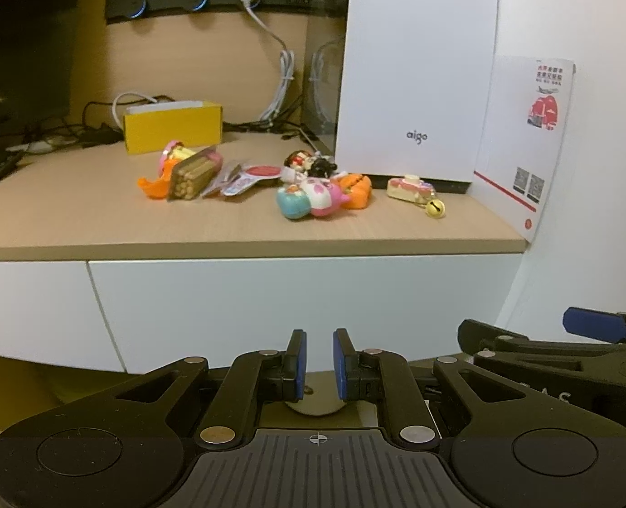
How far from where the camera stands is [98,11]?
0.539m

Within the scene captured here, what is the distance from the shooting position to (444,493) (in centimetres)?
4.2

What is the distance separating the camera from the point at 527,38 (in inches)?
11.24

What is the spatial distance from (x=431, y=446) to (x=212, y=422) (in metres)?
0.045

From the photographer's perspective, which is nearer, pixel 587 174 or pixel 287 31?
pixel 587 174

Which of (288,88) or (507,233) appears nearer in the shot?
(507,233)

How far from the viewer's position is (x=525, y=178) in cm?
33.3

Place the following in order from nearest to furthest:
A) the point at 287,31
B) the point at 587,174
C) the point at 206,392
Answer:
the point at 206,392 < the point at 587,174 < the point at 287,31

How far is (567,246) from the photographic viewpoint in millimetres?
279

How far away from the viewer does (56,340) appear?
0.996 ft

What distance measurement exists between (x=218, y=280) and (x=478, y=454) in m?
0.276

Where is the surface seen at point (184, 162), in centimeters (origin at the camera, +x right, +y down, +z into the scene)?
(-14.4, -10.2, 35.1)

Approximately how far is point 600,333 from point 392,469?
19.7 cm

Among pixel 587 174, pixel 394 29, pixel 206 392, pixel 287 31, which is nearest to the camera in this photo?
pixel 206 392

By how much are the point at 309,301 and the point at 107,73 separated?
76.6 centimetres

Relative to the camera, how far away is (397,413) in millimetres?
66

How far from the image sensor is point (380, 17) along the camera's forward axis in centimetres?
32.1

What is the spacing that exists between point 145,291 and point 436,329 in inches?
12.69

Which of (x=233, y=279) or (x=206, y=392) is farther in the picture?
(x=233, y=279)

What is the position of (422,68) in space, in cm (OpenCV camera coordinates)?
(13.4, -23.0, 35.8)

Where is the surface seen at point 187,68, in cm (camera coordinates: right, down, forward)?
(-29.7, -43.7, 67.1)

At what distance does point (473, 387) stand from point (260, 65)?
2.609 ft

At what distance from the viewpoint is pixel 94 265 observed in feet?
0.890
